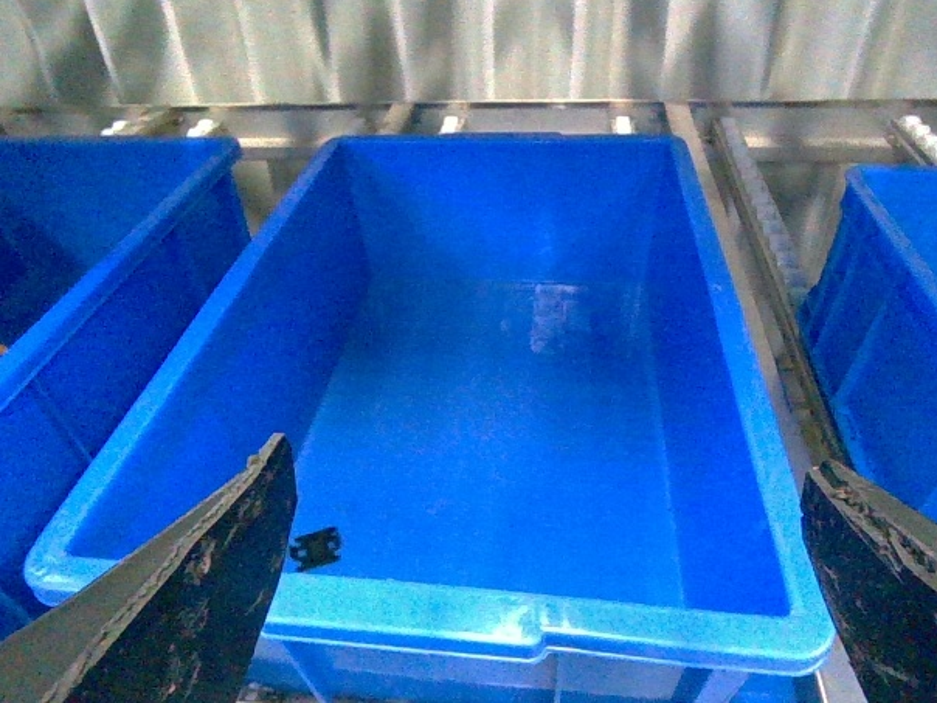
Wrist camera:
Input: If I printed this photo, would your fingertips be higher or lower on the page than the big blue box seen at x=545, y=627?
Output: higher
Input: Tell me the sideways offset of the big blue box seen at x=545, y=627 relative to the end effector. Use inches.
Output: right 0.4 in
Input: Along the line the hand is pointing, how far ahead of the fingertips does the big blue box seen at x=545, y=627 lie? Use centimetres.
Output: ~7.2 cm
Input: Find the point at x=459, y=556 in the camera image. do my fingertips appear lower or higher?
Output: higher
